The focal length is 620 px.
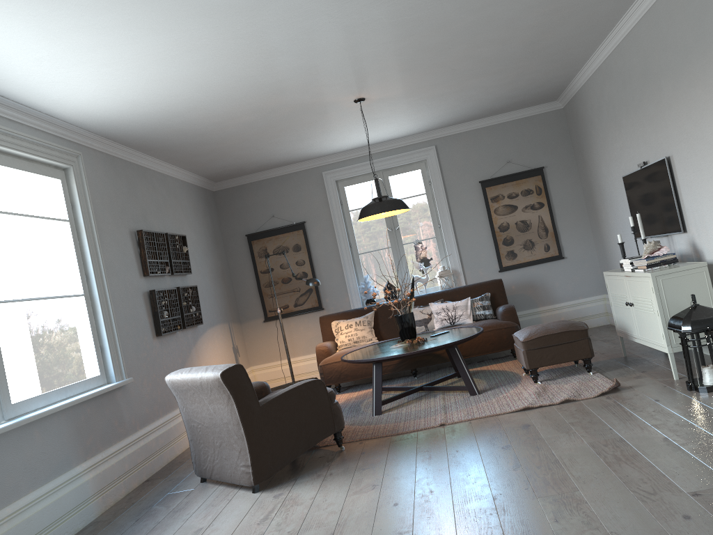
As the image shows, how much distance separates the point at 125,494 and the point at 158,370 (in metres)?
1.22

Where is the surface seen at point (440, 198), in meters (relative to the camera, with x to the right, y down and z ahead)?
(1.03, -0.79, 7.59)

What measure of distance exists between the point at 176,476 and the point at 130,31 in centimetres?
309

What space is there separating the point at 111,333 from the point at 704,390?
13.5 feet

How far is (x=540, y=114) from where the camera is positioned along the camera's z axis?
7.48 metres

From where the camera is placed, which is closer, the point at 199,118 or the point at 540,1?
the point at 540,1

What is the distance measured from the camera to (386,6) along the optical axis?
12.4ft

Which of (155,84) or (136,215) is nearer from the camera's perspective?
(155,84)

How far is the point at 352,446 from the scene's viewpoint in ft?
14.3

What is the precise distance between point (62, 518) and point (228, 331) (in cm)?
375

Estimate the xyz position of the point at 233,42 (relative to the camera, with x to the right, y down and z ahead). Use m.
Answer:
(-0.76, -1.37, 3.83)

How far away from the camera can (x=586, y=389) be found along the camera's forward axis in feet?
14.7

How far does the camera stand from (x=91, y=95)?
418 cm

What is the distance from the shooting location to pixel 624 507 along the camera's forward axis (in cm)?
252

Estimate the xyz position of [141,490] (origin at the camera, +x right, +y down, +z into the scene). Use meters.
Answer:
(-1.54, 1.62, 4.41)

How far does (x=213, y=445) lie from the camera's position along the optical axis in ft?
13.3

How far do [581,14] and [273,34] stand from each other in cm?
240

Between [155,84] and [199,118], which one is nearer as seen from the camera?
[155,84]

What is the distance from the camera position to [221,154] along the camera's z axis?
653cm

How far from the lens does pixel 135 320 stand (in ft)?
16.9

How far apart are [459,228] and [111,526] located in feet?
16.9

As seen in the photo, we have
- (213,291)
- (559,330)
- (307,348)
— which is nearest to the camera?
(559,330)

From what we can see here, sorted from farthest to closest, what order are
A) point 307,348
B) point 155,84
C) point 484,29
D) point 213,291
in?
point 307,348, point 213,291, point 484,29, point 155,84
